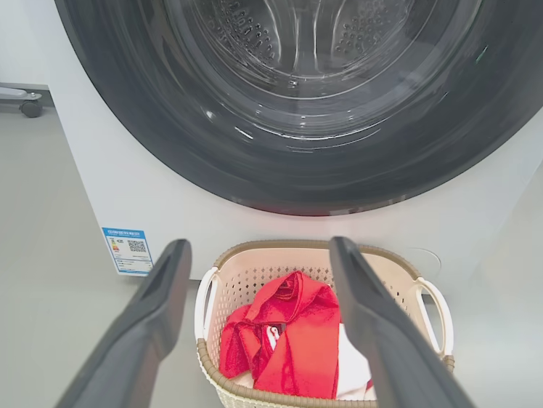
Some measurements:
Check whether pixel (252,333) lies at a greater depth than pixel (46,230).
no

Check whether pixel (2,261) lies at a greater depth than pixel (223,73).
yes

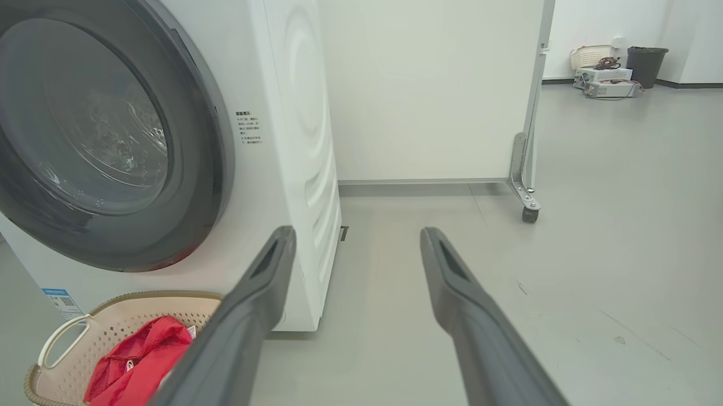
Check whether pixel (448,35) lies at a greater depth than the washing machine @ (294,134).
yes

Check whether pixel (210,164) lies at a greater depth than pixel (503,6).
no

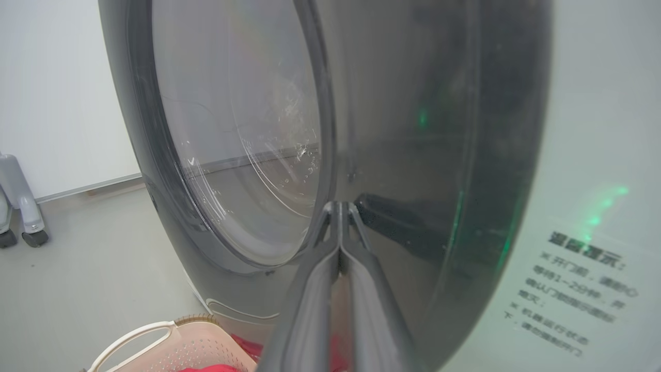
Check whether pixel (84,213) lies at a greater depth than pixel (146,298).
yes

Check whether pixel (159,307) lies at a greater depth than pixel (136,250).
no

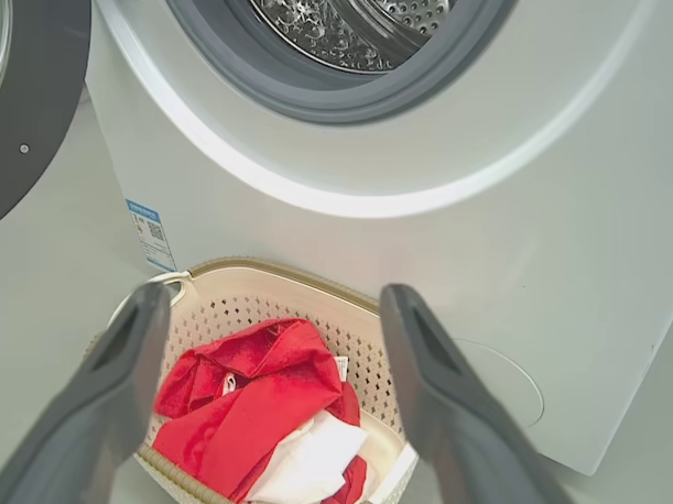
Check whether pixel (131,398) lies at a greater depth than pixel (453,172).
no

Check whether pixel (79,54) lies at a greater depth than pixel (609,226).
yes

